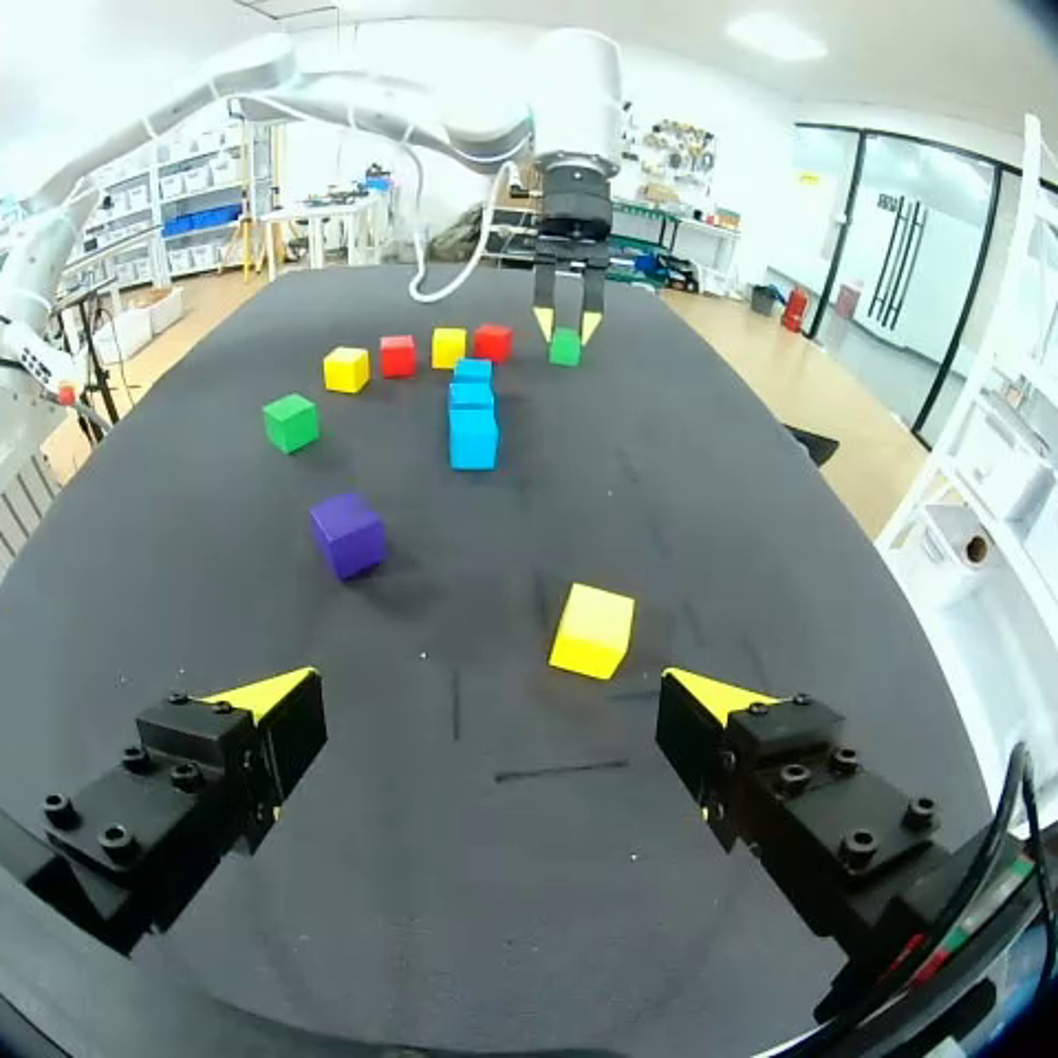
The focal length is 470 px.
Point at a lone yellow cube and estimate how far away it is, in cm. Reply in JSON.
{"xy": [589, 627], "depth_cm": 19.5}
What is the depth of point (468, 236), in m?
3.481
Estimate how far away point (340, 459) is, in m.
0.312
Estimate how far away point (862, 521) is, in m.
1.563
